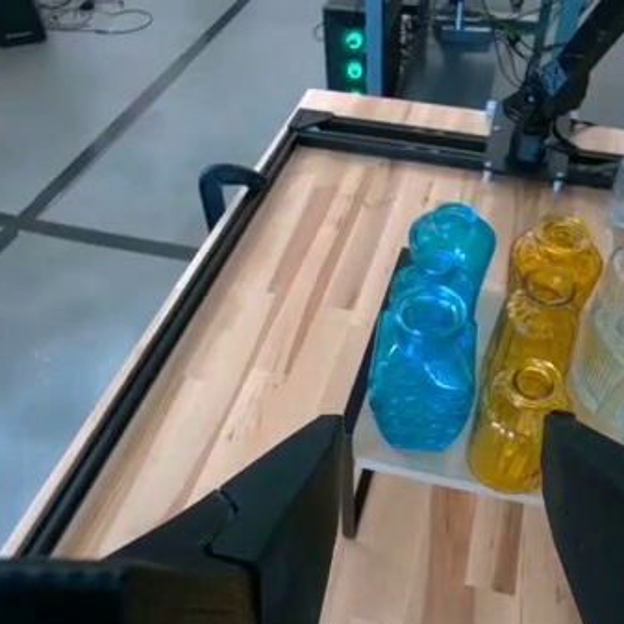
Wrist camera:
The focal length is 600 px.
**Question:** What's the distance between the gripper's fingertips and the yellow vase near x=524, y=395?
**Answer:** roughly 11.8 in

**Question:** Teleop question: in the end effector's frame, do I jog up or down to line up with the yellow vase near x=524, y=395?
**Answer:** down

